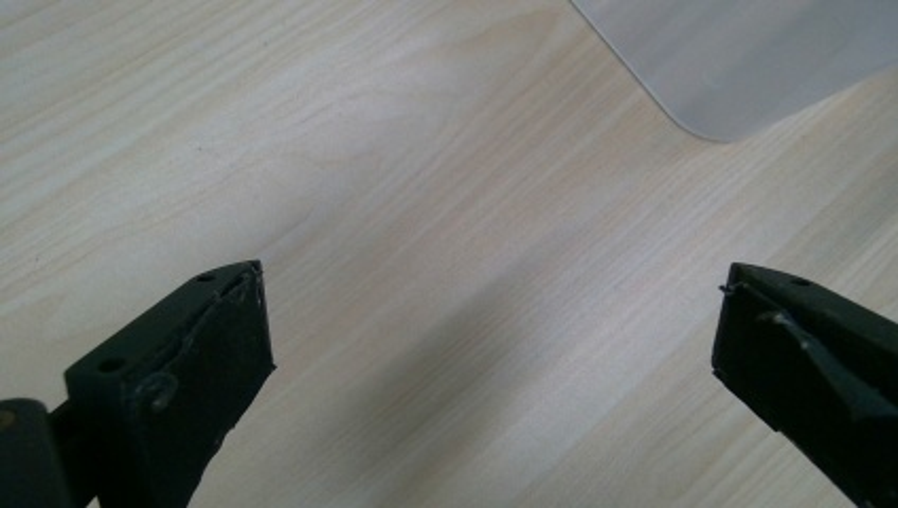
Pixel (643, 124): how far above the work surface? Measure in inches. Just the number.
0.0
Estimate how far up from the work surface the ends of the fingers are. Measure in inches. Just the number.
2.2
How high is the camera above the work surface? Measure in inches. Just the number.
6.6
